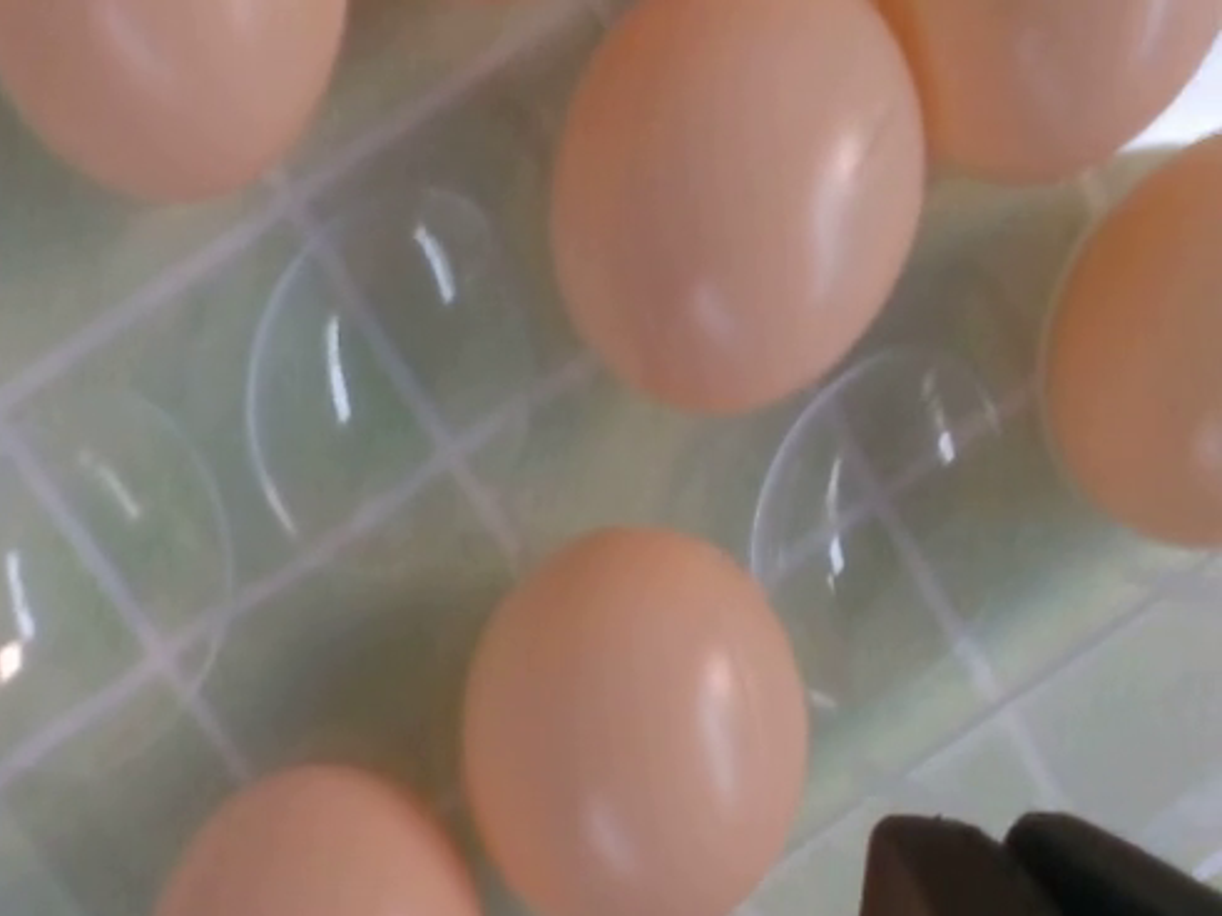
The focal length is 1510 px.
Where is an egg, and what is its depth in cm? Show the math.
Pixel: (635, 733)
Edges: (461, 739), (807, 739)
Size in pixels = 807 - 461 = 346 px
Physical size ≈ 4.1 cm
Depth = focal length * physical size / size in pixels = 1510 * 4.1 / 346 = 17.9 cm
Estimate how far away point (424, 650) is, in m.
0.207
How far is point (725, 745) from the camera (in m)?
0.171
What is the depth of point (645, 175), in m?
0.165
